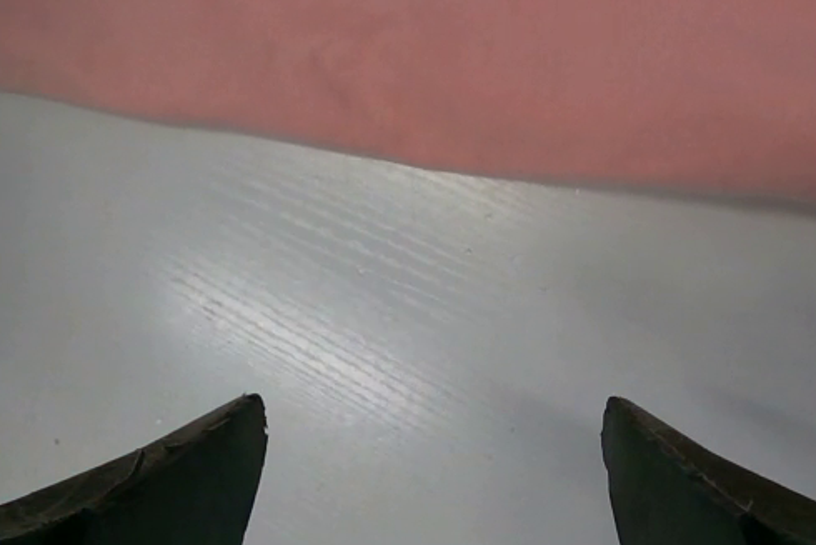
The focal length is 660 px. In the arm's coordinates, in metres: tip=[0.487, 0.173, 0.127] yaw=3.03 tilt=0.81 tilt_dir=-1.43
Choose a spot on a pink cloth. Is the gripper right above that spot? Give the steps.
Pink cloth: pixel (791, 65)
Spot straight below the gripper: (517, 349)
Gap right in the picture ≈ 0.089 m
Gap up in the picture ≈ 0.095 m
Picture right, in the arm's axes = (cos(yaw), sin(yaw)) = (cos(3.03), sin(3.03)) = (-0.994, 0.111)
Picture up, in the arm's axes = (-sin(yaw), cos(yaw)) = (-0.111, -0.994)
Move = gap right * picture right + gap up * picture up = 0.089 * (-0.994, 0.111) + 0.095 * (-0.111, -0.994) = (-0.099, -0.085) m
Target = tip + move = (0.487, 0.173) + (-0.099, -0.085) = (0.388, 0.088) m
Length of the move = sqrt((-0.099)^2 + (-0.085)^2) = 0.130 m
Lined up (within 0.02 m)? 0.130 >= 0.02, so no
